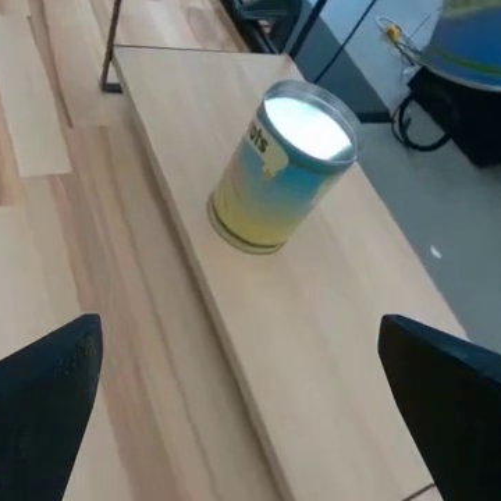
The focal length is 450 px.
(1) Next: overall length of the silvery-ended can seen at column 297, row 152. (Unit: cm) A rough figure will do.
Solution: Roughly 12 centimetres at its longest.
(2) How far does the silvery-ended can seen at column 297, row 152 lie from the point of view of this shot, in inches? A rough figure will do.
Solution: Somewhere near 10 inches.
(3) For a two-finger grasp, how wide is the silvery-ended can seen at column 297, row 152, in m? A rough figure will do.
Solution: Around 0.06 metres, I'd say.
